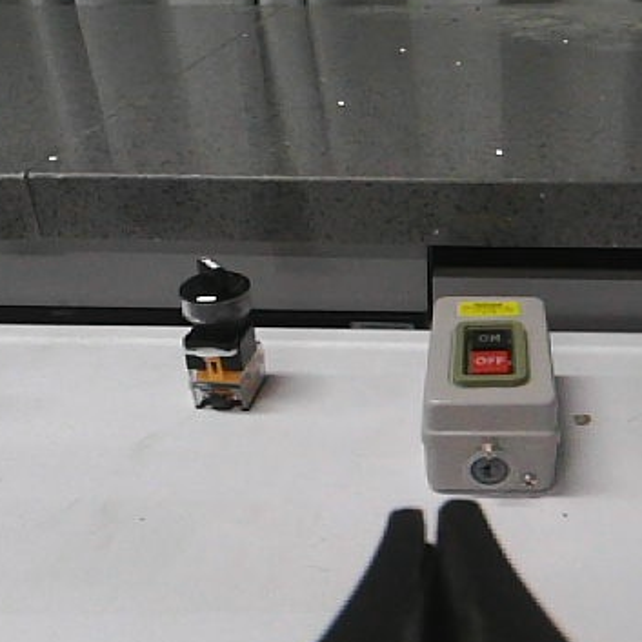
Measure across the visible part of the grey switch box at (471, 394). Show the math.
True size ≈ 5.5 cm
Endpoints: (424, 394), (555, 394)
Size in pixels = 555 - 424 = 131 px
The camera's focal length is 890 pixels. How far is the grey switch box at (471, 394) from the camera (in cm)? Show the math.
Distance = focal length * true size / size in pixels = 890 * 5.5 / 131 = 37.4 cm
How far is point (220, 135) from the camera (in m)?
0.553
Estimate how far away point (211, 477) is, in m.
0.409
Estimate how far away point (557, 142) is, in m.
0.531
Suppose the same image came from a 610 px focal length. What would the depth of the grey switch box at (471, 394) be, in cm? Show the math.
Distance = focal length * true size / size in pixels = 610 * 5.5 / 131 = 25.6 cm
